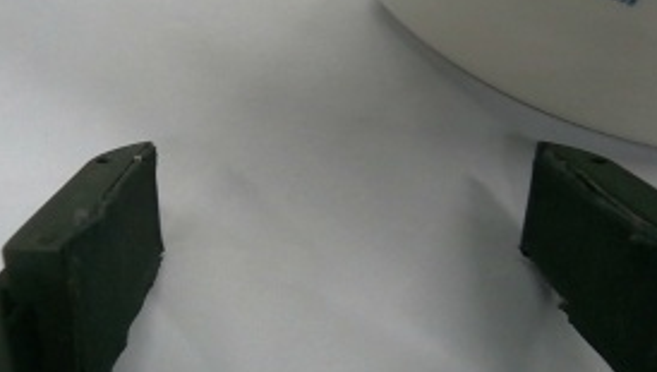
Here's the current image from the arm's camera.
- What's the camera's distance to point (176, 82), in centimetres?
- Approx. 12.0 centimetres
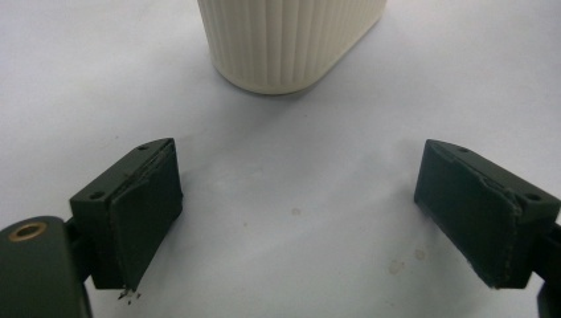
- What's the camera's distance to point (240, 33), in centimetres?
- Approx. 9.6 centimetres
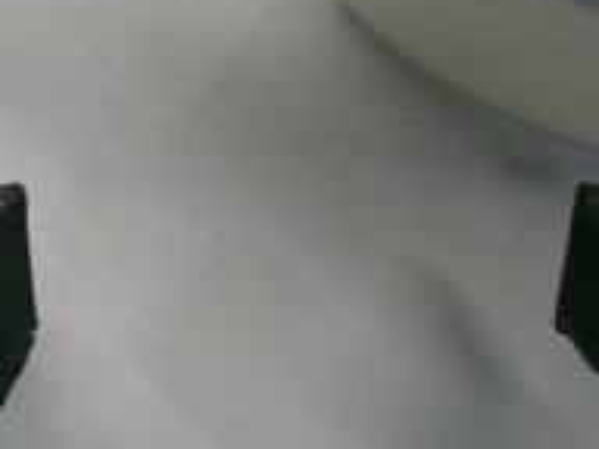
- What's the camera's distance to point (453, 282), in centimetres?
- Approx. 12.7 centimetres
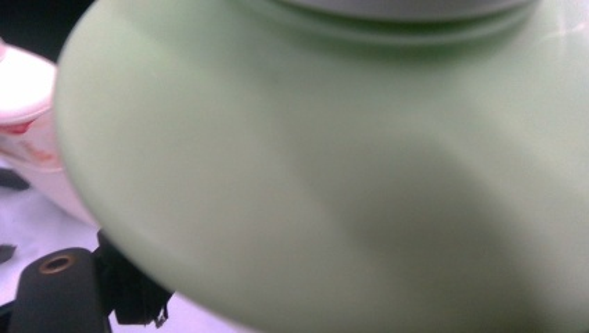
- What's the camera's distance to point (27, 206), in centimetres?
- Approx. 32.7 centimetres
